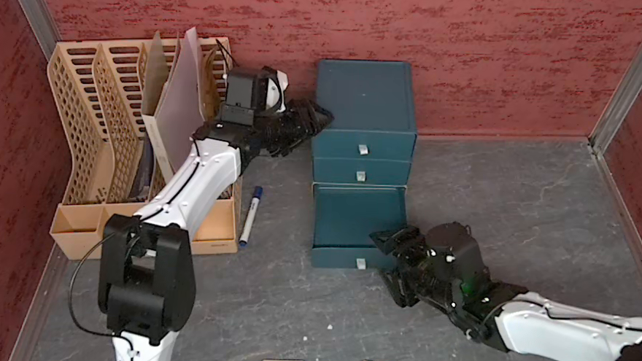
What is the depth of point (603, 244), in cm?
105.9
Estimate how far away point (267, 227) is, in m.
1.079
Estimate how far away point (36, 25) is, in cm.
100.7
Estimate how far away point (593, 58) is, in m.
1.103
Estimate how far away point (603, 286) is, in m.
1.003
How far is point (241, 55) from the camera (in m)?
1.084
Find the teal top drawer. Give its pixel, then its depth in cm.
(394, 145), 96.2 cm
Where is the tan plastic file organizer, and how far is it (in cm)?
(98, 85), 99.1 cm
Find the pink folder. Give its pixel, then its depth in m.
(181, 111), 0.930 m
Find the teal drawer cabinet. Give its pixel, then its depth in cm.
(369, 138), 96.3 cm
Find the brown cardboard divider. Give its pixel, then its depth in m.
(153, 55), 0.995 m
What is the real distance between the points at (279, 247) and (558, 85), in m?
0.704
